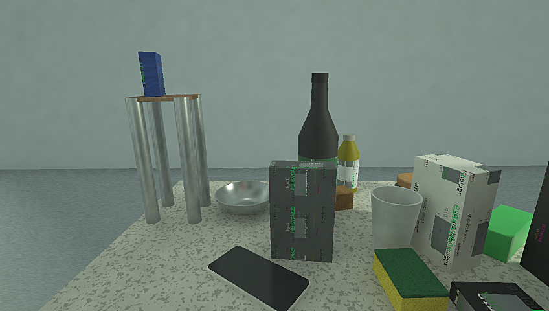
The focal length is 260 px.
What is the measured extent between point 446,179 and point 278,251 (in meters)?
0.282

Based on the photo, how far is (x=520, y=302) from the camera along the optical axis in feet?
1.044

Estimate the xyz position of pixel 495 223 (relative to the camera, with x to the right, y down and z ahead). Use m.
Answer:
(0.378, 0.117, 0.451)

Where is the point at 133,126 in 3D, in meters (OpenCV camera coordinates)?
(-0.270, -0.056, 0.503)

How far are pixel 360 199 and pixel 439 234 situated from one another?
245mm

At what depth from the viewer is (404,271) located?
358mm

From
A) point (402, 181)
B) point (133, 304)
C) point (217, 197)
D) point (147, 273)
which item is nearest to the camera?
point (133, 304)

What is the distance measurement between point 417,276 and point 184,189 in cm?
42.8

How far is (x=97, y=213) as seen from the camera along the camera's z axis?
7.806ft

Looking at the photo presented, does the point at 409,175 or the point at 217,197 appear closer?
the point at 409,175

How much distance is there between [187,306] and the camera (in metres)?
0.355

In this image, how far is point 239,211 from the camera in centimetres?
55.4

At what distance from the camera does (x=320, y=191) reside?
15.76 inches

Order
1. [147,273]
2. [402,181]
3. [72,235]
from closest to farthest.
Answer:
1. [147,273]
2. [402,181]
3. [72,235]

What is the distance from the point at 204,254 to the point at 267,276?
0.131 metres

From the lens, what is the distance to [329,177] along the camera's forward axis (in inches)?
15.43

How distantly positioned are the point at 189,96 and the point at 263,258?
1.085 ft

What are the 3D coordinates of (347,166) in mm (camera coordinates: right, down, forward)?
(186, 29, 666)

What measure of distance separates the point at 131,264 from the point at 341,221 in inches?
15.76

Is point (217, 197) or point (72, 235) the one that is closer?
point (217, 197)

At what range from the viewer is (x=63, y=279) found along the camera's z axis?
5.207 feet

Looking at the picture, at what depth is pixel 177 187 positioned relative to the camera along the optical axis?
2.465ft
